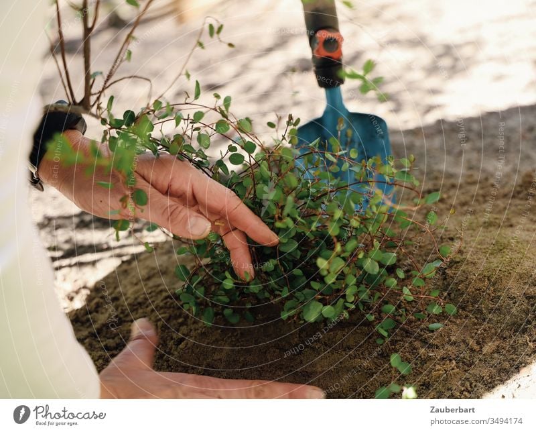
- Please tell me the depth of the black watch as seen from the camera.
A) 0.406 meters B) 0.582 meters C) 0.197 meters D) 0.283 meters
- B
